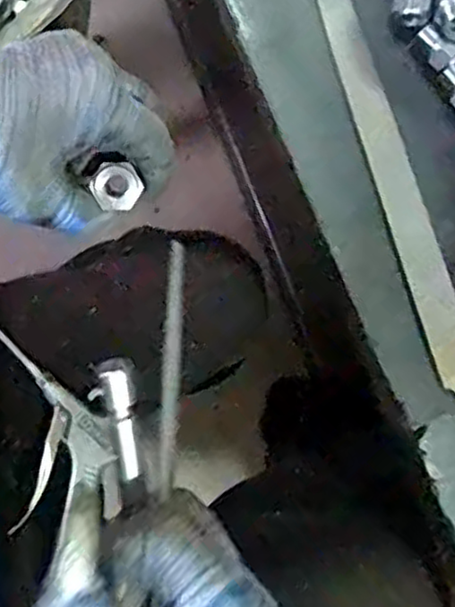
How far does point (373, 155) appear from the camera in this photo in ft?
1.444

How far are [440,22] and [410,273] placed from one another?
15.2cm

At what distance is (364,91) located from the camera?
439mm

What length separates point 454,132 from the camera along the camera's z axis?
443mm

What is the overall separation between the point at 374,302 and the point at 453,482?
0.337 ft

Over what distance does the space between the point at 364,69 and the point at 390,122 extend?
1.43 inches

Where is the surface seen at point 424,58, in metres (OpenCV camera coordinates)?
(0.121, -0.151, 0.436)

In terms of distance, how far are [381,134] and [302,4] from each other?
96mm

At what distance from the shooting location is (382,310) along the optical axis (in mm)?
441

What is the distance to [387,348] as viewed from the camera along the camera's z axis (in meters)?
0.440

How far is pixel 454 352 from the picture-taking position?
432 mm

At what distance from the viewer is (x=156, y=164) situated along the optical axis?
31.2 cm

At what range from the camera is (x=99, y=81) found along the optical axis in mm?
277

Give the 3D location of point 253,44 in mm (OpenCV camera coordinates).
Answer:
(18, -164, 436)

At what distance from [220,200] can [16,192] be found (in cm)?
73.4

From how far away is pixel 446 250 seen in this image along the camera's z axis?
1.446 ft

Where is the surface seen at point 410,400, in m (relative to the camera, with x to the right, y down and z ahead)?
(0.100, 0.050, 0.434)
